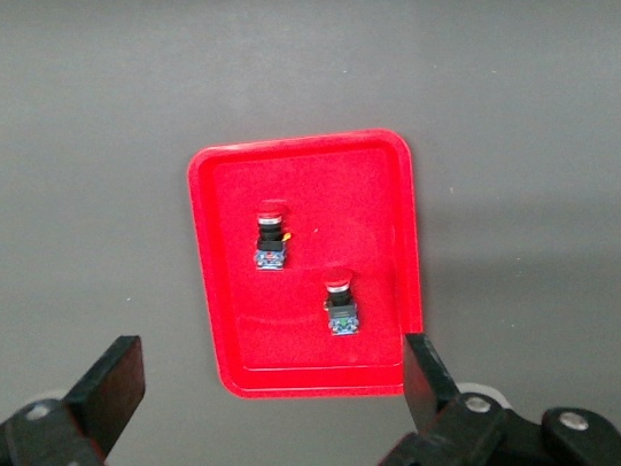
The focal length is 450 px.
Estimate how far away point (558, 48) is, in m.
0.487
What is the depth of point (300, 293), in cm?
57.6
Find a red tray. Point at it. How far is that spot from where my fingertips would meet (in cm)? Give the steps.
Where the fingertips would meet: at (275, 363), depth ≈ 16.4 cm
Red tray: at (341, 185), depth ≈ 54.3 cm
Forward = object depth - fingertip depth = 54.3 - 16.4 = 37.9 cm
Right of the fingertips ≈ 5.7 cm
Down from the fingertips ≈ -7.5 cm
Total distance = √(forward² + right² + down²) = √(37.9² + 5.7² + (-7.5)²) = 39.1 cm
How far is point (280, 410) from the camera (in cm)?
61.2
